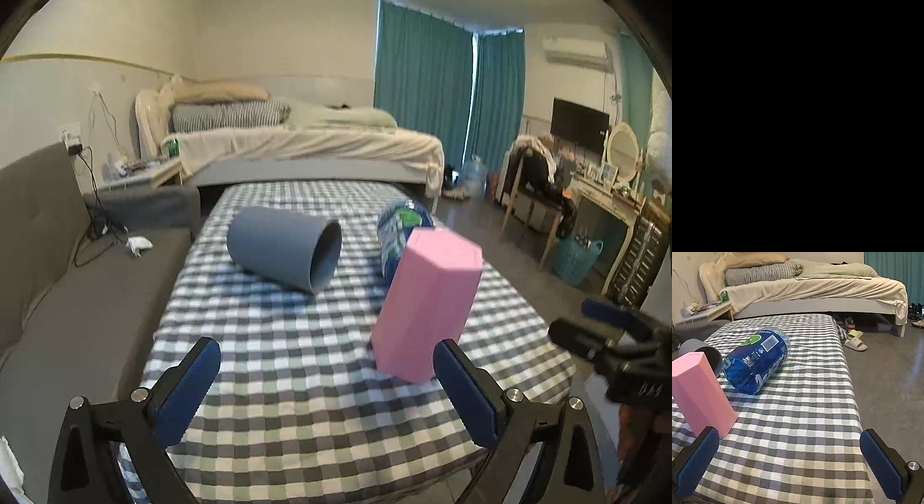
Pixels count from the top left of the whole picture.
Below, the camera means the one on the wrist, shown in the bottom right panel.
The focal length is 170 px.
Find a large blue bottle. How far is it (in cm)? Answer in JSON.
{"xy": [757, 362], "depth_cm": 22.5}
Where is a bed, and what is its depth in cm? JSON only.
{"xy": [812, 291], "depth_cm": 144.5}
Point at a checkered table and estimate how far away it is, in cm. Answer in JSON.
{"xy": [798, 403], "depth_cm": 22.2}
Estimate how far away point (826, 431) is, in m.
0.18
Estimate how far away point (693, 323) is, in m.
1.04
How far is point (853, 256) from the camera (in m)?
2.27
